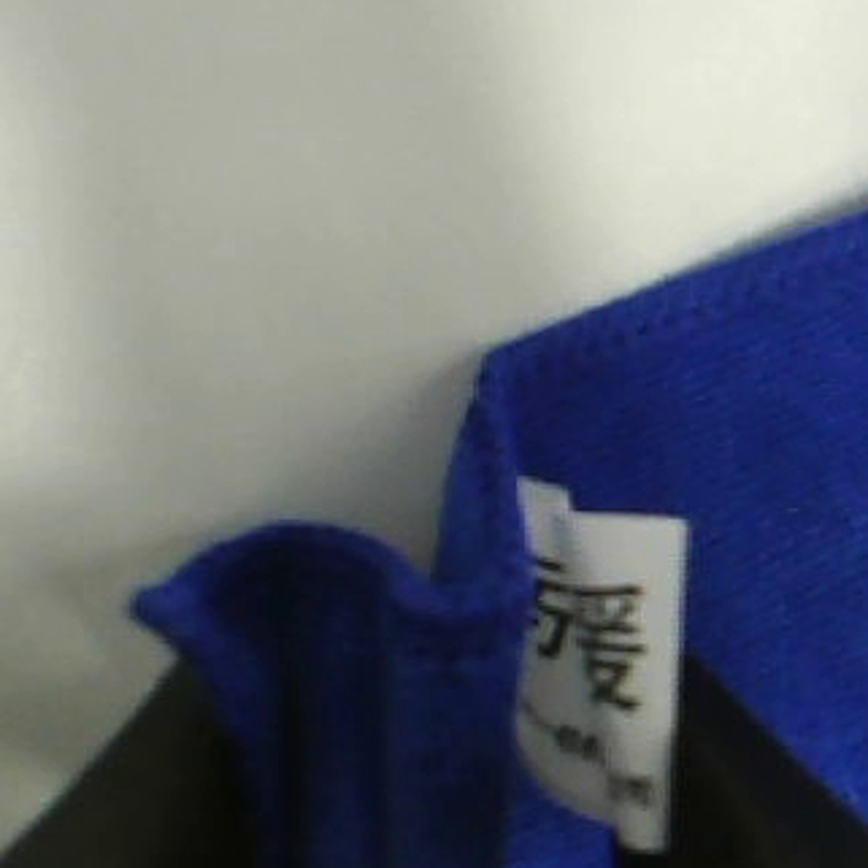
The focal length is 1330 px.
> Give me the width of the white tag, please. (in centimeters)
1.2
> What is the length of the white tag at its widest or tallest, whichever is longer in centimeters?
2.4
